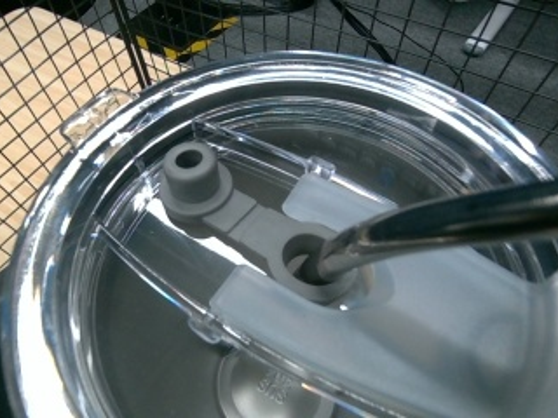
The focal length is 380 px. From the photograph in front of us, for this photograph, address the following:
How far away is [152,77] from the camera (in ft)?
1.148

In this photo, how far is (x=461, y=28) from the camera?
1414mm

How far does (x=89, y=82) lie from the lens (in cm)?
35.2

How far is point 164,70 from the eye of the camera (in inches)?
13.90

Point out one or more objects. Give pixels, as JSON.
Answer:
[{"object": "clear lid", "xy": [147, 131]}, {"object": "grey stopper", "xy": [192, 178]}, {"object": "metal straw", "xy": [476, 213]}]

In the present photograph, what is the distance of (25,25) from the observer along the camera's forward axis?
0.399 metres
